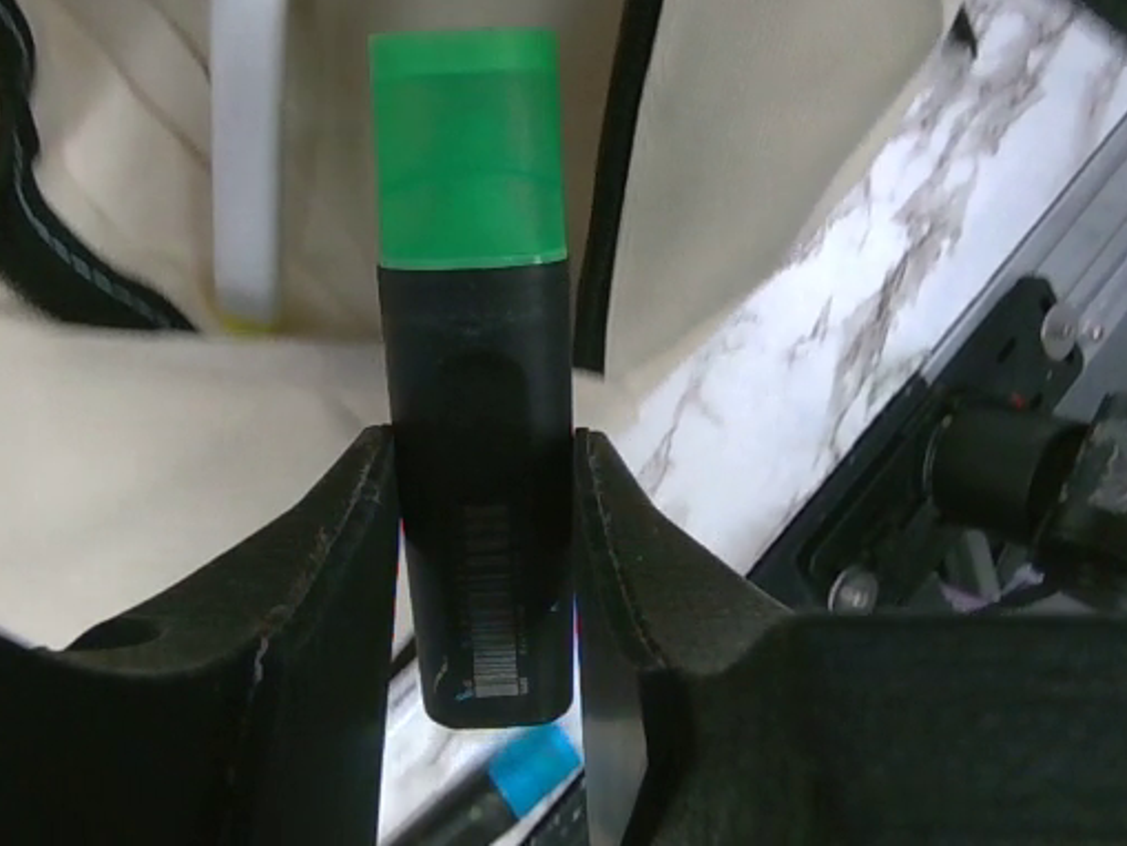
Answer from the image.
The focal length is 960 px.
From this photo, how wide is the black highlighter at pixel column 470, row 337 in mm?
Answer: I'd say 25 millimetres.
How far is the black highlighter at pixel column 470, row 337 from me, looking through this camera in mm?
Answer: I'd say 127 millimetres.
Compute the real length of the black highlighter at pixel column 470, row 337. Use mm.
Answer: Around 95 millimetres, longest side.
